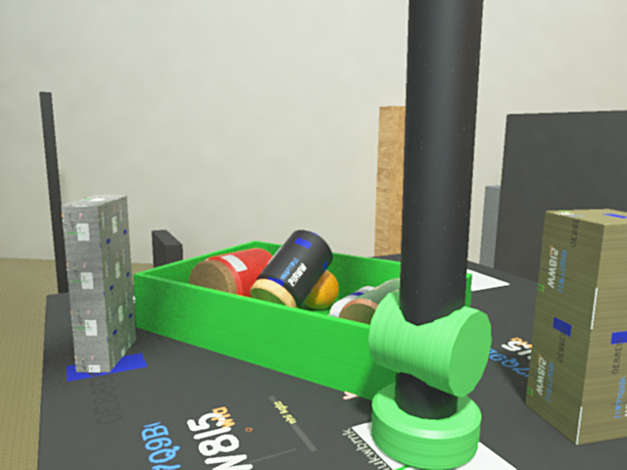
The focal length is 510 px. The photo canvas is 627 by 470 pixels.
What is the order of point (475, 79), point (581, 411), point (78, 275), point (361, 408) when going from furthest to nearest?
point (78, 275)
point (361, 408)
point (581, 411)
point (475, 79)

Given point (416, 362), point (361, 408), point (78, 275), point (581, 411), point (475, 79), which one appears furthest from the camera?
point (78, 275)

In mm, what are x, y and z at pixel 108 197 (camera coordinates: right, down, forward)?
(-237, -44, 585)

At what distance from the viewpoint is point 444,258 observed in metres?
0.382

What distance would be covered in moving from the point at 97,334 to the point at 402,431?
34.3 cm

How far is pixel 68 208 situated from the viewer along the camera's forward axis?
1.712 ft

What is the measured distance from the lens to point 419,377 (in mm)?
404

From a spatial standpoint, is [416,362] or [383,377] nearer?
[416,362]

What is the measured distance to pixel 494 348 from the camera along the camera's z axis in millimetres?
634

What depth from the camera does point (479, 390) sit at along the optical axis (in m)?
0.530

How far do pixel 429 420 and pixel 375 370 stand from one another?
0.097 metres

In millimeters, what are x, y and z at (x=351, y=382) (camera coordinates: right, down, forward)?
(39, 151, 517)

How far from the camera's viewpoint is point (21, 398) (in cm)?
199.1

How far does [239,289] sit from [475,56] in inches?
17.04

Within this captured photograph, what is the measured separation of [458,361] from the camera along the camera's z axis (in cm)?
38.6

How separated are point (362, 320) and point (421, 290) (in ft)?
0.584

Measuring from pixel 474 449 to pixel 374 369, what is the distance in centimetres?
12.0

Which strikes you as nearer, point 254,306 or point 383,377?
point 383,377

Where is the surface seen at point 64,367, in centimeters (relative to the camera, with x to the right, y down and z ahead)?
(-28.1, 15.0, 57.0)

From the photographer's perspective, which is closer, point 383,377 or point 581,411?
point 581,411

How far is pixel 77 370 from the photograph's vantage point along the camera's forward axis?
1.830 ft

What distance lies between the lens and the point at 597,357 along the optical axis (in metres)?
0.423

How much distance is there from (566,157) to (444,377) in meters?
0.864
